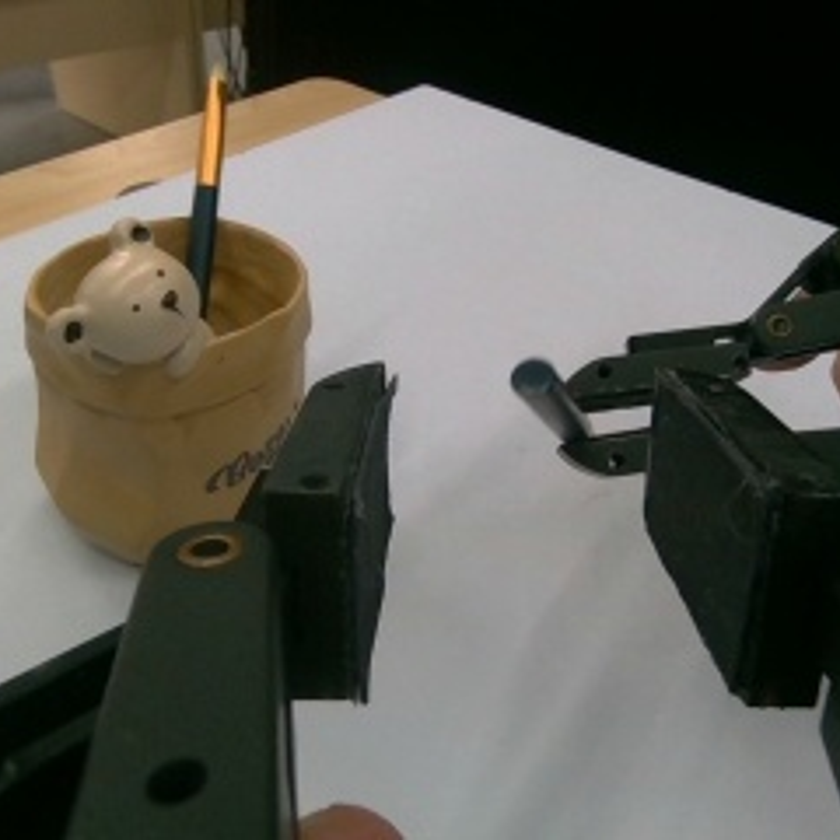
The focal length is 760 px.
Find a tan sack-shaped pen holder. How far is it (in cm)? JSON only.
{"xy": [162, 428], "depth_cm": 19.8}
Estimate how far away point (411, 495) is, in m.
0.268
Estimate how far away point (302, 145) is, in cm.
47.9
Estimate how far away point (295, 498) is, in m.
0.076
